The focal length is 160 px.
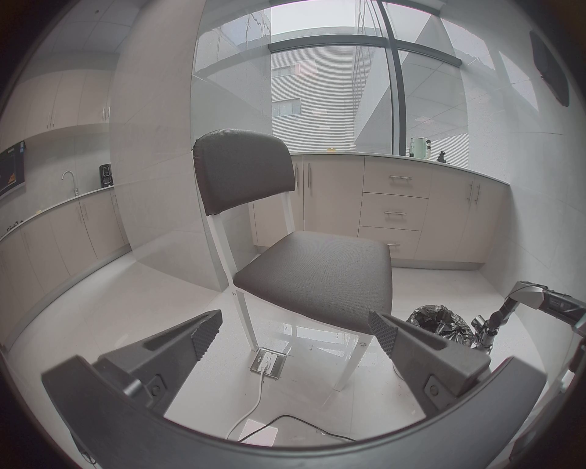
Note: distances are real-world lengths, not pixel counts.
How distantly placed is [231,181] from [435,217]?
119.5cm

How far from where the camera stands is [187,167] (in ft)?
2.015

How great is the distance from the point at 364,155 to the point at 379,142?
0.586 meters

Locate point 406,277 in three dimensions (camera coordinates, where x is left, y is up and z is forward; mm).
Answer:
(-820, -307, 968)

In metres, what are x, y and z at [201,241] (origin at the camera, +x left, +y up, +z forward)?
(0.476, -0.032, 0.758)

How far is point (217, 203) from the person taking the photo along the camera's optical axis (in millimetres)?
312

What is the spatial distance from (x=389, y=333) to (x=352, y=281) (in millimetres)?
286

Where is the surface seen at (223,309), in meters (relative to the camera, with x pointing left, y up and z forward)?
(0.377, -0.409, 0.777)

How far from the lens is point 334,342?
60.7cm

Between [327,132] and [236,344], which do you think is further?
[327,132]

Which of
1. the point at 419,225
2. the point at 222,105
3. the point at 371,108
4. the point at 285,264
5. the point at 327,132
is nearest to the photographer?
the point at 285,264

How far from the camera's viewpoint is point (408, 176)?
784 mm

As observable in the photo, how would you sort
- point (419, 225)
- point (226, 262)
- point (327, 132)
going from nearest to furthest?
point (226, 262) < point (419, 225) < point (327, 132)

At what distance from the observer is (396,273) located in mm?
1023

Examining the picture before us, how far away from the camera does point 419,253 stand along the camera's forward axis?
0.945 m

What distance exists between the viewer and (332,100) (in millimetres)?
1162

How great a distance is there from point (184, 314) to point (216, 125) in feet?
3.339

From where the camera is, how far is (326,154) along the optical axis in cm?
88.7

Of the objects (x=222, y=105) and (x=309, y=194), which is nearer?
(x=222, y=105)

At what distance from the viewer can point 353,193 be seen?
925 millimetres

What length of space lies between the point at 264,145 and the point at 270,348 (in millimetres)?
762

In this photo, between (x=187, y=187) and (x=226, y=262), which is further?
(x=187, y=187)

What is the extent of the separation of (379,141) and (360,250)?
1234 millimetres
